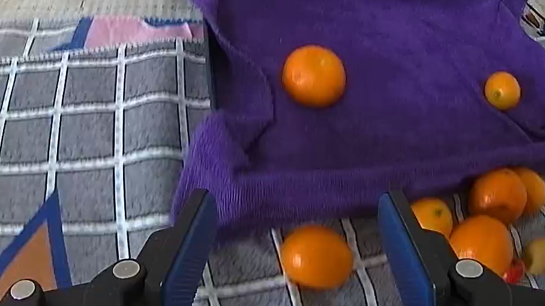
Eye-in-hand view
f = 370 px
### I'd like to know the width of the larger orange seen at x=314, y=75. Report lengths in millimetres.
I'd say 41 mm.

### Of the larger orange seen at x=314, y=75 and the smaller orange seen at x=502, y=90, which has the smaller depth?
The larger orange is the nearer one.

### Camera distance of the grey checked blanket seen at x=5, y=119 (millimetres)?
It's about 181 mm away.

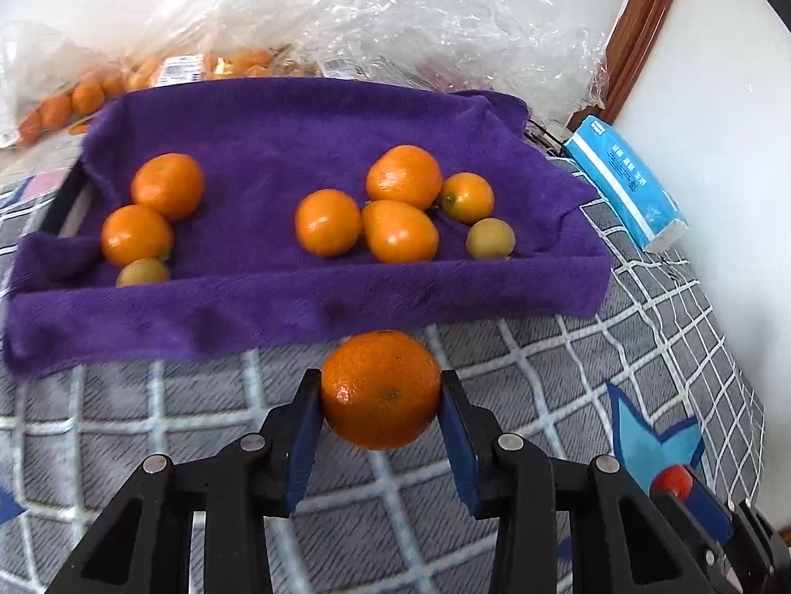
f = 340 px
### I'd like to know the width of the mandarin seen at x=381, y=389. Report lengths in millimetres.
I'd say 38 mm.

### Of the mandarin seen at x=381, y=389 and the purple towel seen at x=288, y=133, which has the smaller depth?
The mandarin is the nearer one.

